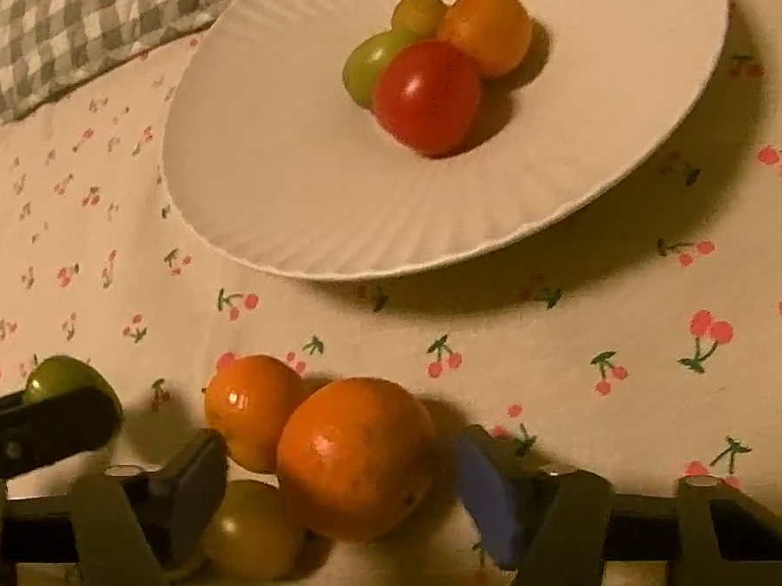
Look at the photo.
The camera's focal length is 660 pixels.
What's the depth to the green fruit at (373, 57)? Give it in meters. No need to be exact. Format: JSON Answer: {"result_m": 0.24}
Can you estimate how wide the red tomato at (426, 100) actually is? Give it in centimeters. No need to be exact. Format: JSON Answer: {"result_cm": 3}
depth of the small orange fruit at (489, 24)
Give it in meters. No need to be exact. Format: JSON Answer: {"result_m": 0.21}
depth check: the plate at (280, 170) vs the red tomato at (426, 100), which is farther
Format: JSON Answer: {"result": "plate"}
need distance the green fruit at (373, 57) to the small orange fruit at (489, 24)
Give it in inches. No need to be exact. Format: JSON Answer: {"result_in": 2}
